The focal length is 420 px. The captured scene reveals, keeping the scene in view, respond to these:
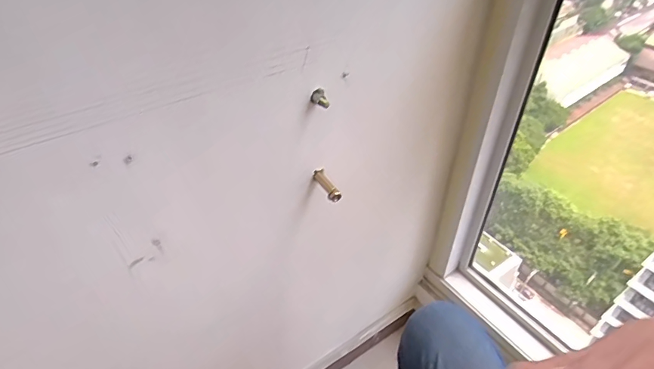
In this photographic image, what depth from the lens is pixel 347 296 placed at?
0.98 metres

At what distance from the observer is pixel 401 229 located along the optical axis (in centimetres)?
94.2

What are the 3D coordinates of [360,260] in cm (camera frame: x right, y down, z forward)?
(7.6, 17.2, 95.8)

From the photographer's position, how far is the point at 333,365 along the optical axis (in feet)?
3.36

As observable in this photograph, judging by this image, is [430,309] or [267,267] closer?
[430,309]

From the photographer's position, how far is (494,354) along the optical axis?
582 millimetres

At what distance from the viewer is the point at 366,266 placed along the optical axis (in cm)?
97.2

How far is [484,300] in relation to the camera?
96.6 cm

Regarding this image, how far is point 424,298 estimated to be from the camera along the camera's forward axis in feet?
3.54

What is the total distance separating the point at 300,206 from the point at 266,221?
2.41 inches

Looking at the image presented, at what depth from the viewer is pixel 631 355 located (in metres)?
0.16

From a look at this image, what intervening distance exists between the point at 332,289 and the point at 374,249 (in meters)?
0.13

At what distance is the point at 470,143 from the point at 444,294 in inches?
16.04

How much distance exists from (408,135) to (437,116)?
0.08 metres

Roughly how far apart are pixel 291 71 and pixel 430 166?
1.417 ft

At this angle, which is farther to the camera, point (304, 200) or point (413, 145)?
point (413, 145)

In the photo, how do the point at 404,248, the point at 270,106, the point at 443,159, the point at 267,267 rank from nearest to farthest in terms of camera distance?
1. the point at 270,106
2. the point at 267,267
3. the point at 443,159
4. the point at 404,248

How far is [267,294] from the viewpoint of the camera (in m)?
0.78

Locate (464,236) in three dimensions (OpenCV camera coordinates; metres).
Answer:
(0.310, 0.117, 0.956)

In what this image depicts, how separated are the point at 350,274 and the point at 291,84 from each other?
21.58 inches

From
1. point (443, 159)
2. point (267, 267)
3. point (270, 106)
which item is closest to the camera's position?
point (270, 106)

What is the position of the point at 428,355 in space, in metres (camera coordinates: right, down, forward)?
(0.138, 0.232, 0.576)

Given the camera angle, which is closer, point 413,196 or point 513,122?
point 513,122
